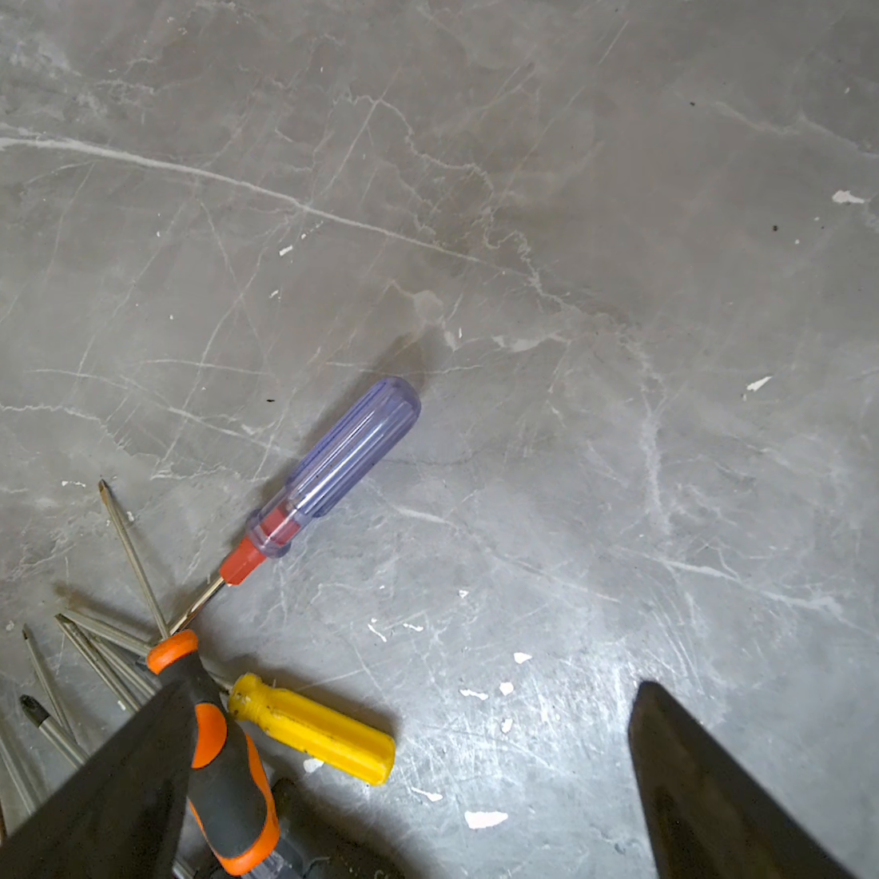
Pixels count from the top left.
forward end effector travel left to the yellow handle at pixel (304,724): 2.8 in
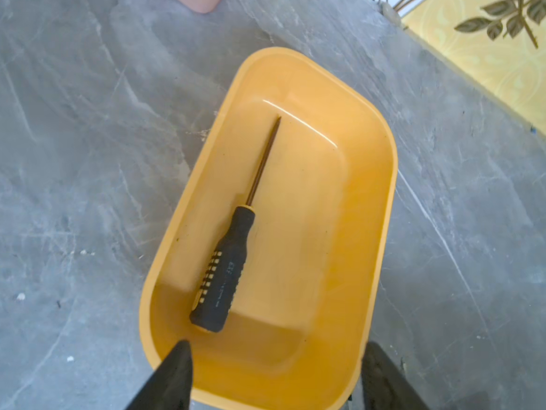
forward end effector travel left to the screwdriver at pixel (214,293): 4.4 in
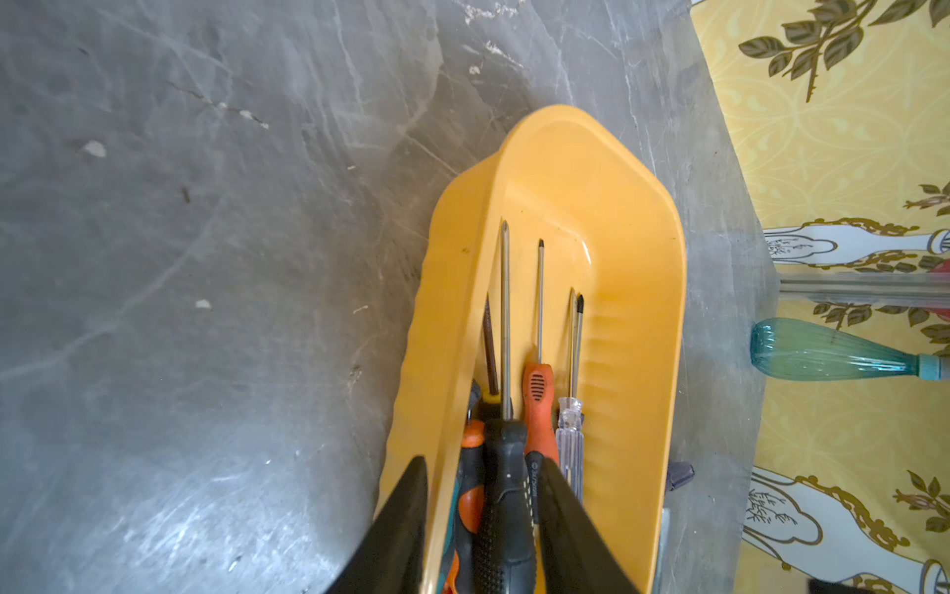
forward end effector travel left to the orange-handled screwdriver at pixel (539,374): 3.9 in
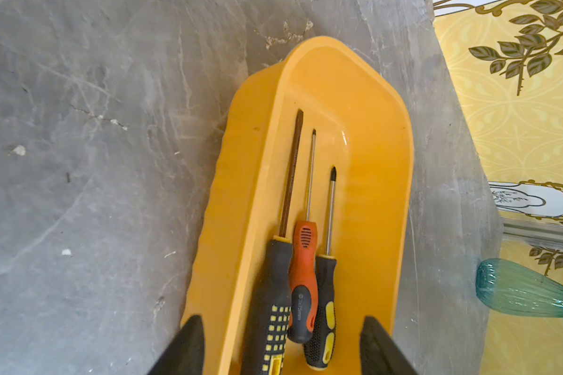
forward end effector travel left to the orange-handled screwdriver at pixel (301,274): 4.9 in
